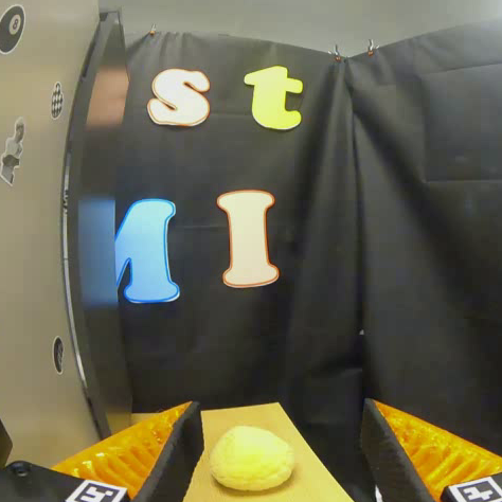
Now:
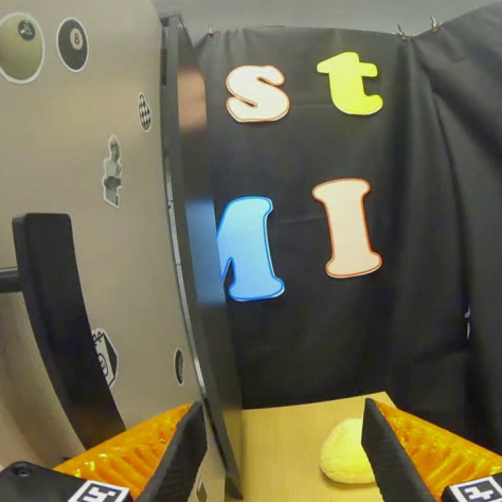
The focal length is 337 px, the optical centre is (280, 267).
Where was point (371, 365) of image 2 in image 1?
[263, 376]
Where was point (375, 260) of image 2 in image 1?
[272, 272]
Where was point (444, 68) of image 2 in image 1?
[369, 90]
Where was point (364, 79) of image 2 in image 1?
[288, 95]
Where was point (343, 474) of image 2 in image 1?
[234, 481]
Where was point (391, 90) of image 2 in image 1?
[312, 107]
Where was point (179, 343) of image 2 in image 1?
[60, 332]
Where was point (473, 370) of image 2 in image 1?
[367, 384]
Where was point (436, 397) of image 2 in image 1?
[330, 411]
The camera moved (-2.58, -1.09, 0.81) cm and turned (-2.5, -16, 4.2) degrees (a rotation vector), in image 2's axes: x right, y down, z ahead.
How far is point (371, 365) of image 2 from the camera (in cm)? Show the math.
Same point in image 1: (263, 376)
Lens distortion: too large to triangulate
Estimated depth ≈ 96.5 cm
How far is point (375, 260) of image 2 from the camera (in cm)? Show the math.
Same point in image 1: (272, 272)
Lens distortion: small
Corrected for the turn = (272, 272) rotated by (2.5, 16, -4.2) degrees = (368, 254)
Parallax in x = 368 − 375 = -7 px, too small to triangulate
Estimated depth ≈ 93.5 cm
